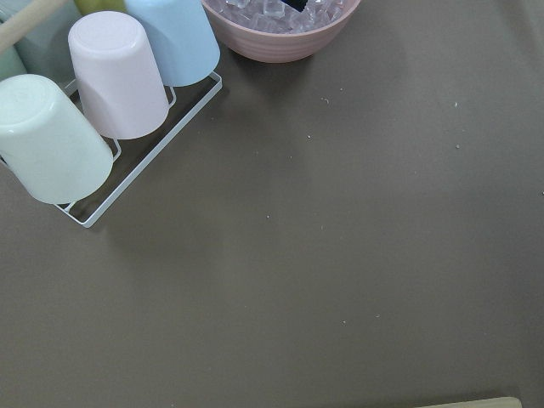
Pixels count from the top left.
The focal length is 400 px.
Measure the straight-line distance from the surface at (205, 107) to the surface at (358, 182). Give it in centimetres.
~19.9 centimetres.
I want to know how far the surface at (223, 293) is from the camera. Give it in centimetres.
~39.9 centimetres.
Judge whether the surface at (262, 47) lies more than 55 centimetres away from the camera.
No.
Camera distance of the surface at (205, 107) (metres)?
~0.466 metres.
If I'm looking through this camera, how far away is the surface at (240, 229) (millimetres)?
~422 millimetres.
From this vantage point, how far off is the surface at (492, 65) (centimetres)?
~52.0 centimetres.
